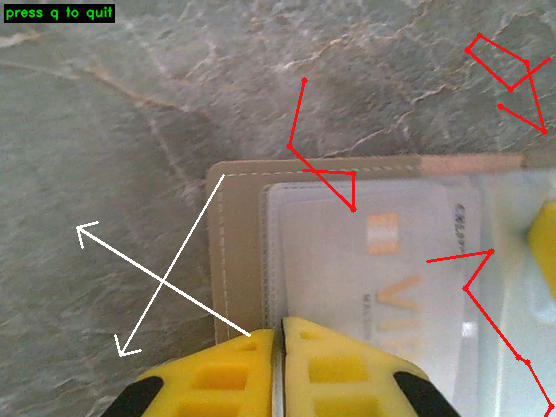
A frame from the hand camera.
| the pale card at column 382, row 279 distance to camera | 4 in. |
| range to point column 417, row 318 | 4 in. |
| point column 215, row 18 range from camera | 3 in. |
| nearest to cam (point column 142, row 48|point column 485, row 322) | Point column 142, row 48. |
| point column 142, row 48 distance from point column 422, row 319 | 4 in. |
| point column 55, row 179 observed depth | 3 in. |
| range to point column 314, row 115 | 4 in. |
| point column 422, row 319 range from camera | 4 in. |
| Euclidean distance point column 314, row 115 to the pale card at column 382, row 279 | 2 in. |
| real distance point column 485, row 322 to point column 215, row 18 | 5 in. |
